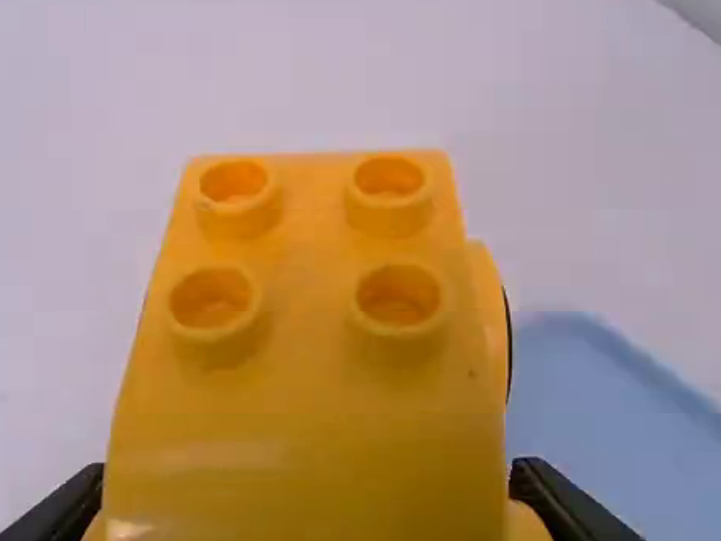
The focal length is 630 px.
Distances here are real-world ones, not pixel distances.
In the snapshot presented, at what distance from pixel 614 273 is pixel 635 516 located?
95 mm

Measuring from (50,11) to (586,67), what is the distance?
0.236 metres

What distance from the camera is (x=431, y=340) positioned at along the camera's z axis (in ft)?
0.220

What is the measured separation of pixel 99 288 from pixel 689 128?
10.99 inches

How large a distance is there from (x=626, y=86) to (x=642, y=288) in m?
0.102

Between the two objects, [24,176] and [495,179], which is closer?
[24,176]

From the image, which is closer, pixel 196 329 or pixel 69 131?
pixel 196 329

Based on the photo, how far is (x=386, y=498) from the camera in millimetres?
61

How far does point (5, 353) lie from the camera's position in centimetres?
18.6

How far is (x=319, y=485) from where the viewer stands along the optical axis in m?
0.061

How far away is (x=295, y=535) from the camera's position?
0.198 feet

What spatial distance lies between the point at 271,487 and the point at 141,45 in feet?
0.711

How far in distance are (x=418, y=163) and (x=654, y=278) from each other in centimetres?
22.5

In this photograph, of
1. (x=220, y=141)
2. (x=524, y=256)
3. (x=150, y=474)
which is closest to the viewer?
(x=150, y=474)

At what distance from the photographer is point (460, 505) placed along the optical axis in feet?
0.205

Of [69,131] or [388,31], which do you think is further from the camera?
[388,31]

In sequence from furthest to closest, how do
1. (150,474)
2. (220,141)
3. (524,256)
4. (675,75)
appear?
(675,75) > (524,256) > (220,141) > (150,474)

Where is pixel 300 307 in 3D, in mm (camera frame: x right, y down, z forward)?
(-7, 4, 72)

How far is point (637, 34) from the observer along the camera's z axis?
0.322 m

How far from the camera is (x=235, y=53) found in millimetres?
245

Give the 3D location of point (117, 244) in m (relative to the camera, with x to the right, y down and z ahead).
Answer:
(-0.083, -0.009, 0.208)

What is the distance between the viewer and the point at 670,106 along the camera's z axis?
313 millimetres

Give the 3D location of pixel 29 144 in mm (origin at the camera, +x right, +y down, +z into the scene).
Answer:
(-115, -44, 208)
